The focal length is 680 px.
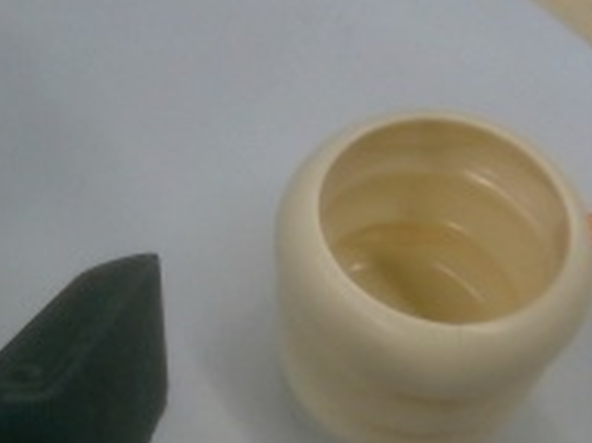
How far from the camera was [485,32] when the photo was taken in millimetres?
417

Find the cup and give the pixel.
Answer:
[432, 283]

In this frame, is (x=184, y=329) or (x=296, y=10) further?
(x=296, y=10)

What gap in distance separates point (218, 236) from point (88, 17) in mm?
180

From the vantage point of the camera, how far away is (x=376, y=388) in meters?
0.21

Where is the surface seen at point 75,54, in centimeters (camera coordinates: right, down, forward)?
(-12.5, -9.5, 39.5)

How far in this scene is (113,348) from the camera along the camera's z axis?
7.9cm

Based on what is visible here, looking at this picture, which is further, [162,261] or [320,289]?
[162,261]

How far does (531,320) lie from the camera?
196 mm

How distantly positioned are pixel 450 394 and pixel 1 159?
26.1cm

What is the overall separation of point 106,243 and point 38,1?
0.19 meters

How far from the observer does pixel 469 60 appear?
15.81 inches

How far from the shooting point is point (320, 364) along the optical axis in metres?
0.22

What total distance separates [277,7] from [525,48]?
15.4 centimetres

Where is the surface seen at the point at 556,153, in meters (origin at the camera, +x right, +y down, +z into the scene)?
(0.141, -0.037, 0.360)

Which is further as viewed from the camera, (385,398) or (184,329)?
(184,329)

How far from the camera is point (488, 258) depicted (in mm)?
254

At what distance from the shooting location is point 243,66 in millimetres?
393
